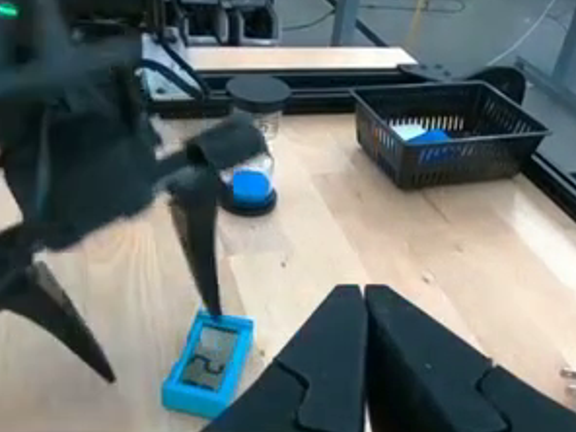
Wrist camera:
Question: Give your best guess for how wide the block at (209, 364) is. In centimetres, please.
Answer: Roughly 3.6 cm

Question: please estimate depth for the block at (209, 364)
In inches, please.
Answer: Roughly 13.6 in

